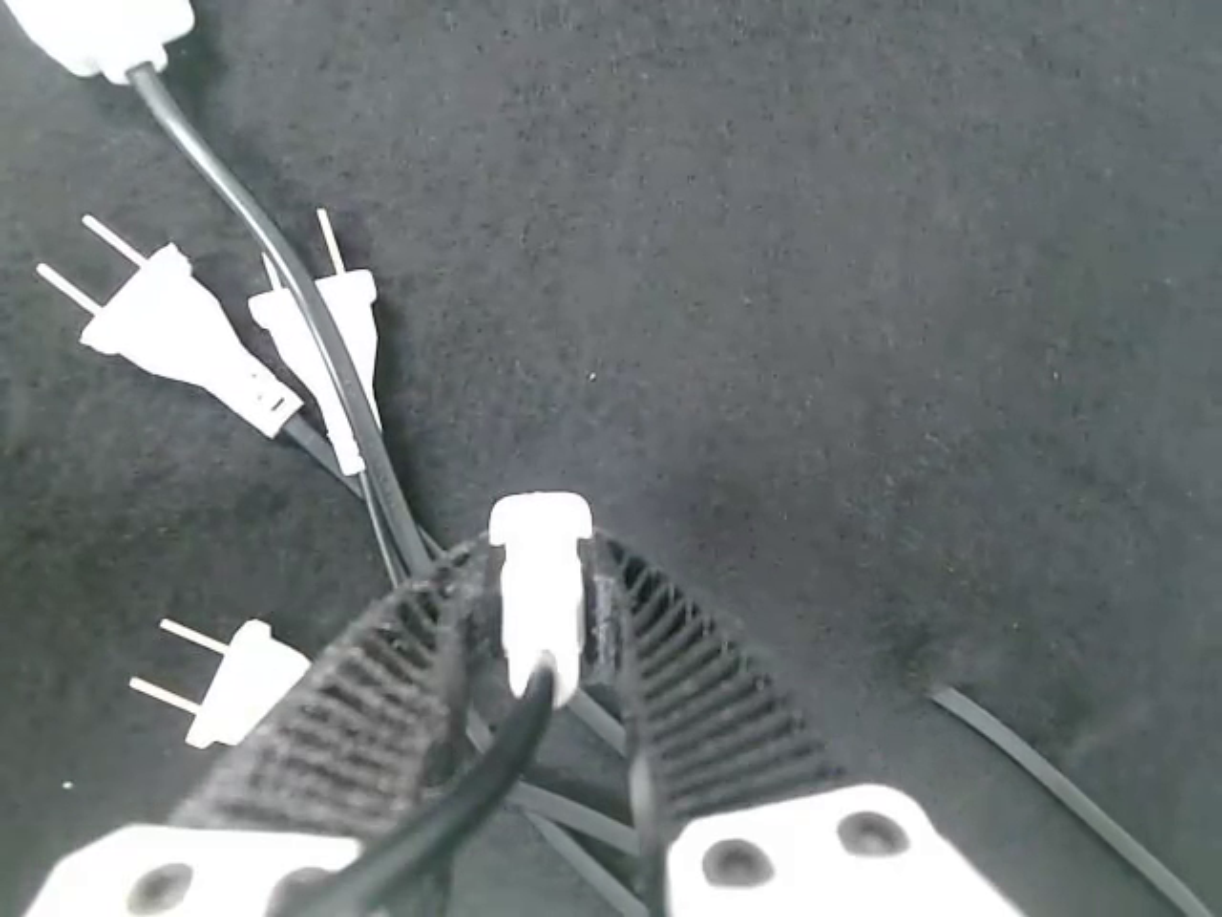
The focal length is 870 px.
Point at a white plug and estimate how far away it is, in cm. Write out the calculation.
Location: (163, 323)
Endpoints: (151, 373), (197, 281)
Span in pixels = √((197 - 151)² + (373 - 281)²) = 103 px
Actual span ≈ 2.0 cm
Distance from the camera = focal length × actual span / span in pixels = 870 × 2.0 / 103 = 16.9 cm
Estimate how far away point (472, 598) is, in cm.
11.4
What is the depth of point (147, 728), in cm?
17.3
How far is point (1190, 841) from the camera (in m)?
0.198
